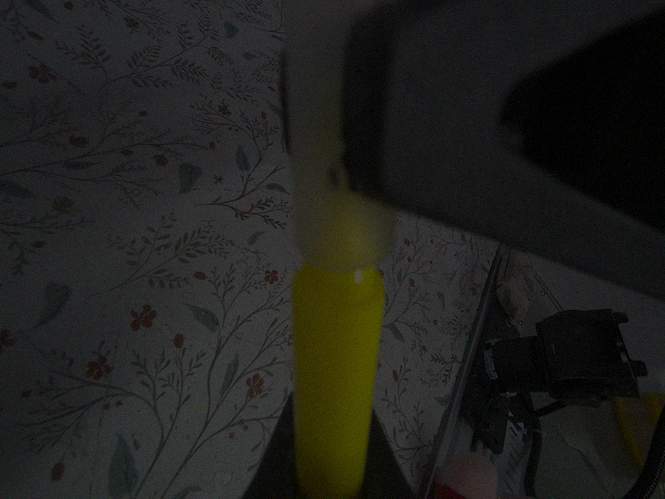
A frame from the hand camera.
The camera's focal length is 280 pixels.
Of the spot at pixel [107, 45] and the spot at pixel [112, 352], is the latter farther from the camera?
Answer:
nope
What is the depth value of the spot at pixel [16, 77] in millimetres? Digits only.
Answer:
206
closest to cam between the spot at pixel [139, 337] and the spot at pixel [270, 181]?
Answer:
spot at pixel [139, 337]
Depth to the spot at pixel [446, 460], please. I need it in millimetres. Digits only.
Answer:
291
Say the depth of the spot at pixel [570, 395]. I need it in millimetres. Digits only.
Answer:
300
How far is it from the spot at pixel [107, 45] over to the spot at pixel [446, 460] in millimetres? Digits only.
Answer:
499
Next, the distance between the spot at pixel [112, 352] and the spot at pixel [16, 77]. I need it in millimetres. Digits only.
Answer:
206
